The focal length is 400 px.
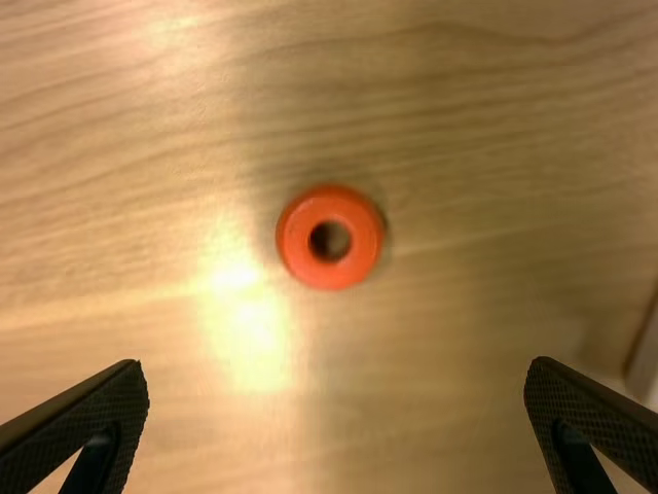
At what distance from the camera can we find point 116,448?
0.07m

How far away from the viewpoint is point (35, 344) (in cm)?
18.8

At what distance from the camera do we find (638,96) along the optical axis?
161mm

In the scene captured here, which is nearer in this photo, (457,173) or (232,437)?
(457,173)

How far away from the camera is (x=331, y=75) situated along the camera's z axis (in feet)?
0.52

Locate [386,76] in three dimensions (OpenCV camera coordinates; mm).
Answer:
(21, -67, 159)

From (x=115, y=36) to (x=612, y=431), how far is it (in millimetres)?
194

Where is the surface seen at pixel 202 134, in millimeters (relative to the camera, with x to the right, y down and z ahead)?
(-54, -46, 165)

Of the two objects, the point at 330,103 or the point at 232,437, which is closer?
the point at 330,103

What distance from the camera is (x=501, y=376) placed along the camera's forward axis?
191mm

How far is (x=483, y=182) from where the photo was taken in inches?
6.66

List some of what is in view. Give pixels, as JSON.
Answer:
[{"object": "orange ring", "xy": [329, 277]}]

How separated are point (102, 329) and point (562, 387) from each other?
0.619 feet

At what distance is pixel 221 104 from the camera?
162mm

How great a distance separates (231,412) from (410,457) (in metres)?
0.09

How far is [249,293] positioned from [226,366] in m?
0.04

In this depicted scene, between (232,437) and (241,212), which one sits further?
(232,437)

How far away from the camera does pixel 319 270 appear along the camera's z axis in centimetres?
15.8
